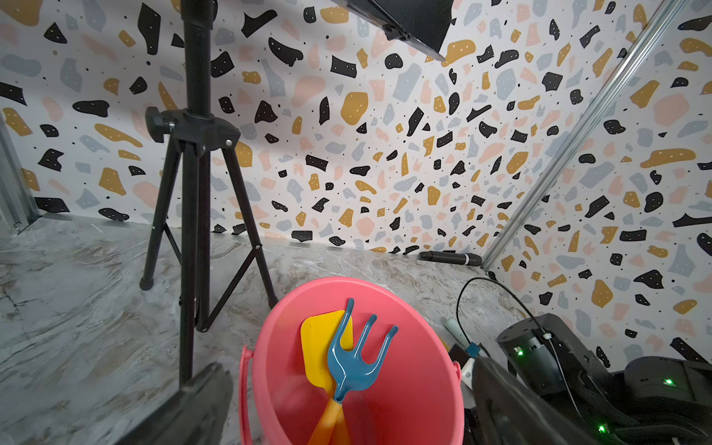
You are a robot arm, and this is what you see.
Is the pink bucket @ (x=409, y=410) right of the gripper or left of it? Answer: Right
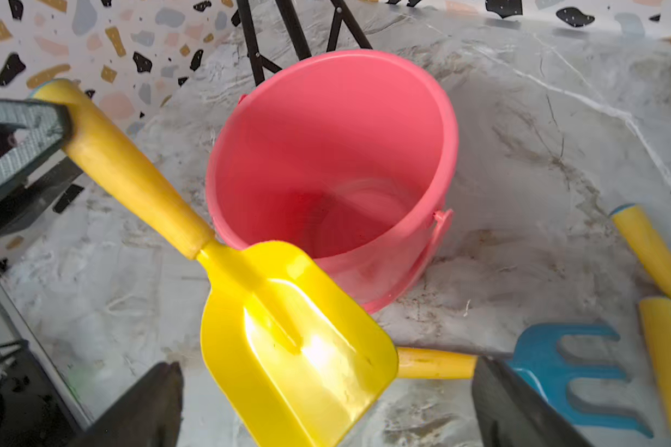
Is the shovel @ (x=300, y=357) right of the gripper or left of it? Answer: Left
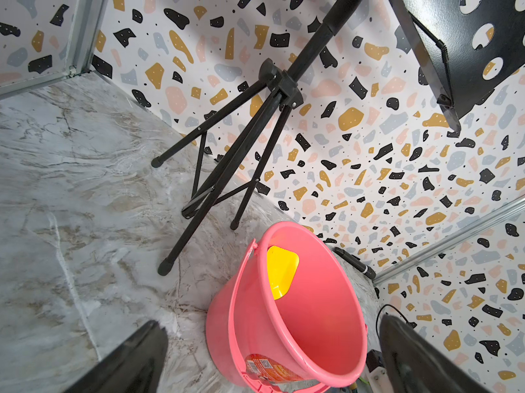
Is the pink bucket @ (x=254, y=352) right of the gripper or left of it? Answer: Left
